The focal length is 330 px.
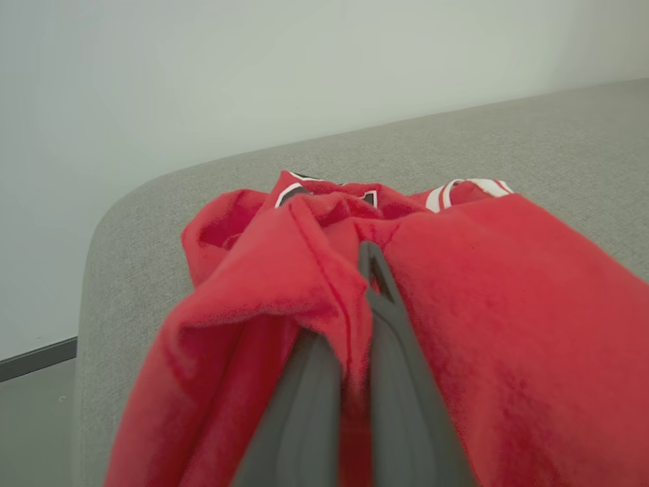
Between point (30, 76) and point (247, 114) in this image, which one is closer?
point (30, 76)

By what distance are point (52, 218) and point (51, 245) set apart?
51 millimetres

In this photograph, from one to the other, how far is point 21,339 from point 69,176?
0.350m

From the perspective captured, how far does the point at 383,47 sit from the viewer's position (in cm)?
37.8

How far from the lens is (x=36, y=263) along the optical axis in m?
0.448

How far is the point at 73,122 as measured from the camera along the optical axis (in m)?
0.334

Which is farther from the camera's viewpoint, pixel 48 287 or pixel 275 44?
pixel 48 287

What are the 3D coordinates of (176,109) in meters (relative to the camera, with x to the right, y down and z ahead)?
(-0.158, -0.143, 0.358)

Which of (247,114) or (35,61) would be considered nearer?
(35,61)

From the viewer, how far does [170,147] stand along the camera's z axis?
0.387 m

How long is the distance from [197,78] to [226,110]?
0.147ft

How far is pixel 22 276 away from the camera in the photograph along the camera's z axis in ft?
1.496

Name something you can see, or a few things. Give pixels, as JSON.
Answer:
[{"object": "soft red jersey", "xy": [514, 325]}]

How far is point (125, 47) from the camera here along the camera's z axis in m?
0.301

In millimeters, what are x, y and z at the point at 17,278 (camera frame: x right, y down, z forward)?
(-419, 48, 455)

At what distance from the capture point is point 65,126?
33.5cm

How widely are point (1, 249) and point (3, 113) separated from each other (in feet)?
0.648

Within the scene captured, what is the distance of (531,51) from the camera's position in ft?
1.474
